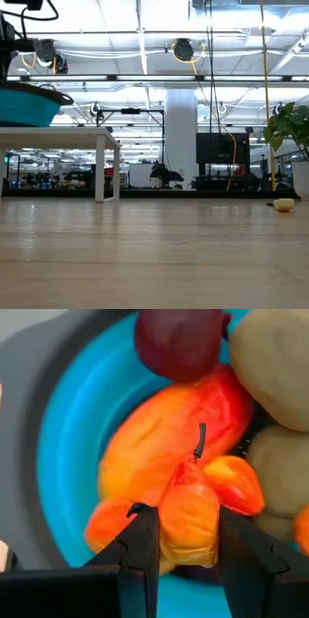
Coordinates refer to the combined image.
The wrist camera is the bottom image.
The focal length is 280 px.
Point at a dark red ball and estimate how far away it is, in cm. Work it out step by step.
Position in the image: (180, 342)
Opposite edges: (135, 345), (220, 345)
Span in the image = 220 - 135 = 85 px
Physical span ≈ 4.4 cm
Distance = focal length × physical span / span in the image = 280 × 4.4 / 85 = 14.5 cm
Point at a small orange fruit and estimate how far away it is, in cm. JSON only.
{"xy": [190, 515], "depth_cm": 9.1}
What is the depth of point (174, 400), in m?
0.156
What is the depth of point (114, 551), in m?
0.068
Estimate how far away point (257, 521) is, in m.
0.153
